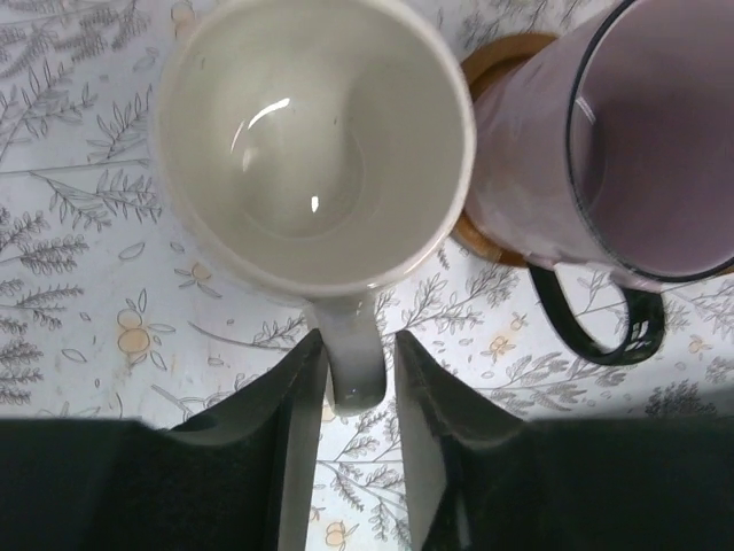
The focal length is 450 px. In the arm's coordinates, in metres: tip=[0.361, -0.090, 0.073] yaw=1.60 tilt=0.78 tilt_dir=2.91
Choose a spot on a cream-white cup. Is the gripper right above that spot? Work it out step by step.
Cream-white cup: pixel (315, 138)
Where the gripper would land: (358, 337)
Offset right in the picture ≈ -0.008 m
Offset up in the picture ≈ 0.072 m
Picture right, in the arm's axes = (cos(yaw), sin(yaw)) = (cos(1.60), sin(1.60)) = (-0.029, 1.000)
Picture up, in the arm's axes = (-sin(yaw), cos(yaw)) = (-1.000, -0.029)
Move = offset right * picture right + offset up * picture up = -0.008 * (-0.029, 1.000) + 0.072 * (-1.000, -0.029) = (-0.072, -0.010) m
Goal = tip + move = (0.361, -0.090) + (-0.072, -0.010) = (0.289, -0.100) m
Distance to move = sqrt((-0.072)^2 + (-0.010)^2) = 0.073 m
Lined up (within 0.02 m)? 0.073 >= 0.02, so no
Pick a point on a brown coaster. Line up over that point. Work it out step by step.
Brown coaster: pixel (493, 59)
Where the gripper would land: (358, 337)
Offset right in the picture ≈ 0.073 m
Offset up in the picture ≈ 0.112 m
Picture right, in the arm's axes = (cos(yaw), sin(yaw)) = (cos(1.60), sin(1.60)) = (-0.029, 1.000)
Picture up, in the arm's axes = (-sin(yaw), cos(yaw)) = (-1.000, -0.029)
Move = offset right * picture right + offset up * picture up = 0.073 * (-0.029, 1.000) + 0.112 * (-1.000, -0.029) = (-0.114, 0.070) m
Goal = tip + move = (0.361, -0.090) + (-0.114, 0.070) = (0.247, -0.020) m
Distance to move = sqrt((-0.114)^2 + 0.070^2) = 0.134 m
Lined up before moving (within 0.02 m)? 0.134 >= 0.02, so no
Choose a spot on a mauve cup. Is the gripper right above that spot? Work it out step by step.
Mauve cup: pixel (619, 150)
Where the gripper would land: (358, 337)
Offset right in the picture ≈ 0.130 m
Offset up in the picture ≈ 0.072 m
Picture right, in the arm's axes = (cos(yaw), sin(yaw)) = (cos(1.60), sin(1.60)) = (-0.029, 1.000)
Picture up, in the arm's axes = (-sin(yaw), cos(yaw)) = (-1.000, -0.029)
Move = offset right * picture right + offset up * picture up = 0.130 * (-0.029, 1.000) + 0.072 * (-1.000, -0.029) = (-0.076, 0.128) m
Goal = tip + move = (0.361, -0.090) + (-0.076, 0.128) = (0.285, 0.038) m
Distance to move = sqrt((-0.076)^2 + 0.128^2) = 0.149 m
Lined up (within 0.02 m)? 0.149 >= 0.02, so no
